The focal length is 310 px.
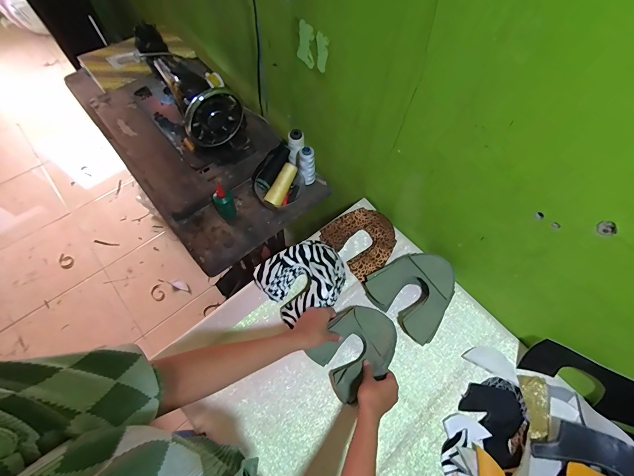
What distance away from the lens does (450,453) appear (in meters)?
0.562

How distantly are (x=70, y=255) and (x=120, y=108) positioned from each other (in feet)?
3.083

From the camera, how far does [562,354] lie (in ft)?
1.871

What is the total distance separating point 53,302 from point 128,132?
3.229 feet

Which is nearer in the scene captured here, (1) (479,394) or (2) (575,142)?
(2) (575,142)

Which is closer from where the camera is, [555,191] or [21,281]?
[555,191]

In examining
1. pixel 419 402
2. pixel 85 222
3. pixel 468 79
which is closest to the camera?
pixel 468 79

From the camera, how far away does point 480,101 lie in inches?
16.63

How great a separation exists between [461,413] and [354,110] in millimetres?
646

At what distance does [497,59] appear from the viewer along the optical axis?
0.377 meters

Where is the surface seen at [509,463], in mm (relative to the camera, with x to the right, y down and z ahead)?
(343, 402, 550)

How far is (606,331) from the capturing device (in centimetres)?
49.4

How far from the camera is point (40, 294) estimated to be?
1.375m

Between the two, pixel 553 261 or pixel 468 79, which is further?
pixel 553 261

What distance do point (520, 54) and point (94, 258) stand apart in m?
1.748

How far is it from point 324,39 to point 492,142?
376mm

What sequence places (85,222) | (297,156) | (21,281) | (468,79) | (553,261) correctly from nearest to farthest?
(468,79), (553,261), (297,156), (21,281), (85,222)

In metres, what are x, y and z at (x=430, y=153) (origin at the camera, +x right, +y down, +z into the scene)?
(0.202, -0.151, 0.551)

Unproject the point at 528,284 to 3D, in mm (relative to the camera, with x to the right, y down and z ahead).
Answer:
(377, 82, 550)

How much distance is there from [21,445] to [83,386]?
75 mm

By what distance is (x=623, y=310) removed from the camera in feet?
1.496

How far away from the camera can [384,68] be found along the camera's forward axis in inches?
21.03

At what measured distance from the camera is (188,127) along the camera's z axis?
676mm
